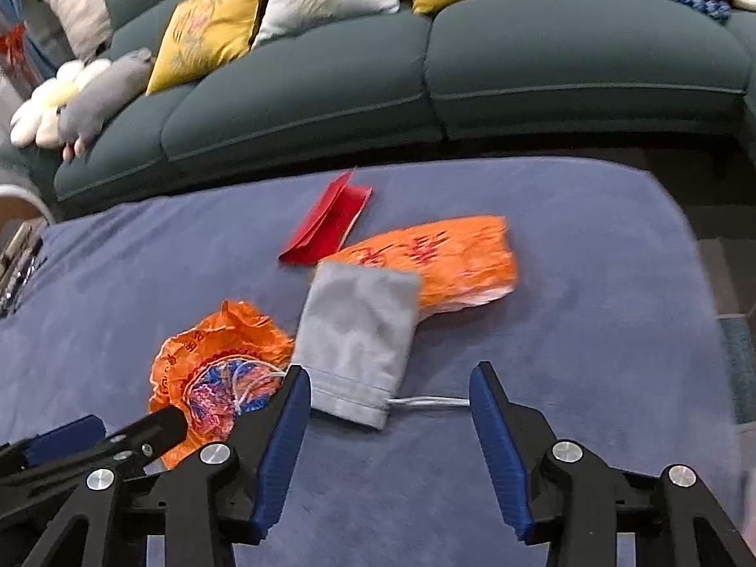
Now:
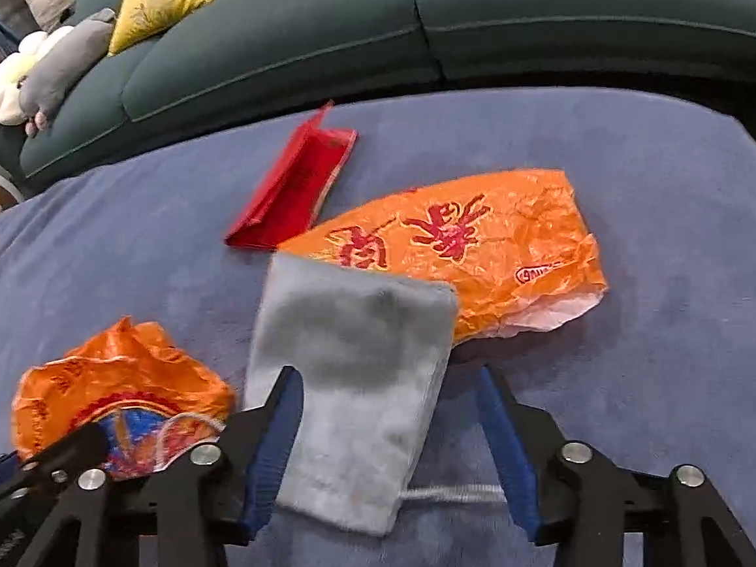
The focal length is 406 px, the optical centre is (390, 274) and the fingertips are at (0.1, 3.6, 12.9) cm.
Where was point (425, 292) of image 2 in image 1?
[405, 278]
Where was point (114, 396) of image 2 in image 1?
[223, 352]
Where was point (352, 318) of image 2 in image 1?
[365, 295]
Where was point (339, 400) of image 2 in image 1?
[354, 343]
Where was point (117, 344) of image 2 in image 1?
[223, 318]
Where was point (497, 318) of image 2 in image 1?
[446, 297]
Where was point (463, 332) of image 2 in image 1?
[426, 304]
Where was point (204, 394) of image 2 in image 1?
[276, 347]
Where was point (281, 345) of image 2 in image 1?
[323, 312]
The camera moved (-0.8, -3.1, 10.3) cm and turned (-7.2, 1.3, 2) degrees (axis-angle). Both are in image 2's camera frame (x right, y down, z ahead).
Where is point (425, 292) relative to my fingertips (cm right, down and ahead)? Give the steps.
In image 1: (405, 278)
Lens distortion: small
With the camera's turn undone = (405, 278) rotated by (7.2, -1.3, -2) degrees = (395, 226)
Disparity in y = 226 - 292 = -66 px
Pixels from centre = 226 - 274 = -48 px
Depth = (focal length * move down - pixels from centre * move ahead) / disparity = (406 * (-3.1) - (-48) * 10.3) / (-66) = (-1258.6 - (-494.4)) / (-66) = -764.2 / (-66) = 11.6 cm
Right of the camera = (x - centre x) * depth / focal length = (425 - 390) * 11.6 / 406 = 1.0 cm
Down from the camera = (y - centre y) * depth / focal length = (292 - 274) * 11.6 / 406 = 0.5 cm
From the fingertips = (right, down, depth) - fingertips = (1.0, 0.5, 11.6) - (0.1, 3.6, 12.9) = (0.9, -3.1, -1.3) cm
Would closing now pinch that exact spot? no
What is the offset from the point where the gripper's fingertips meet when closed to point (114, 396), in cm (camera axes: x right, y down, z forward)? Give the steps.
In image 1: (223, 352)
Lens distortion: too large to triangulate
Depth ≈ 14.0 cm
Right of the camera ≈ -11.9 cm
Down from the camera ≈ 5.3 cm
From the fingertips = (right, down, depth) - fingertips = (-11.9, 5.3, 14.0) - (0.1, 3.6, 12.9) = (-12.0, 1.7, 1.1) cm
Would closing now pinch that exact spot? no
